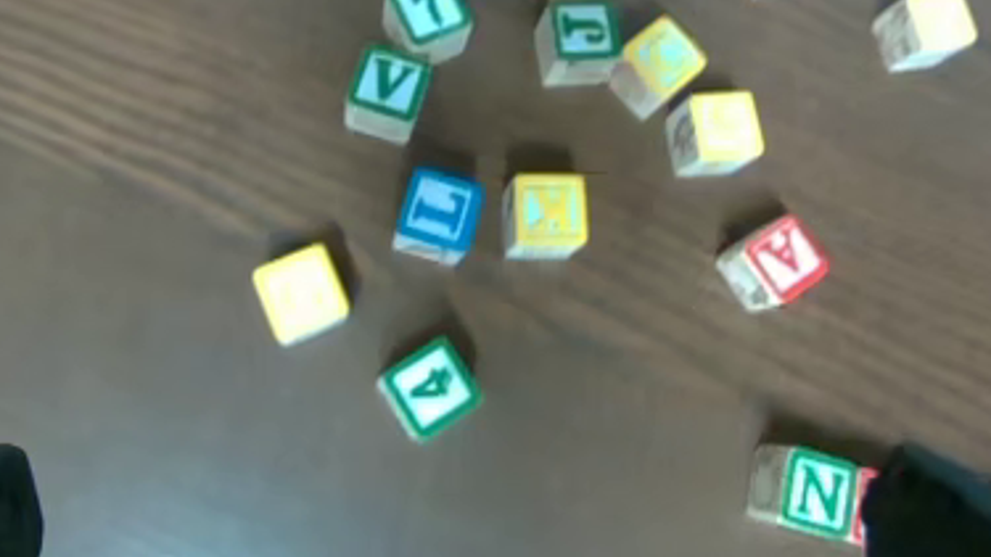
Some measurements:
If the pale yellow cube at column 548, row 228 were shoved straight toward the pale-yellow-topped wooden cube at column 717, row 141, which way would it slide in the camera's view, right or left?
right
Turned a quarter turn counterclockwise, would the pale-yellow-topped wooden cube at column 717, row 141 sit above the pale yellow cube at column 548, row 228 in the picture?
yes
